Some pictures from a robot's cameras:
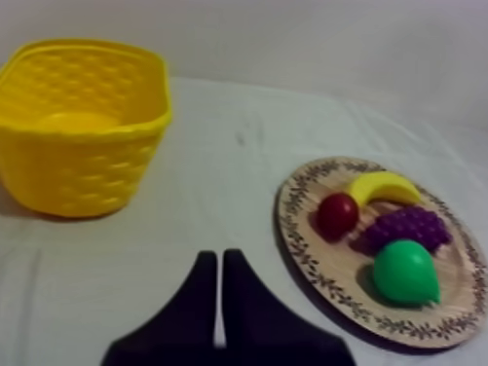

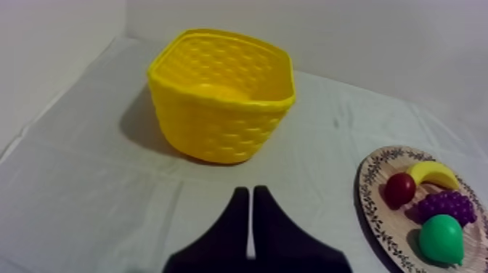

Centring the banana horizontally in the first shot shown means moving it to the left.
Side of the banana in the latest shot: right.
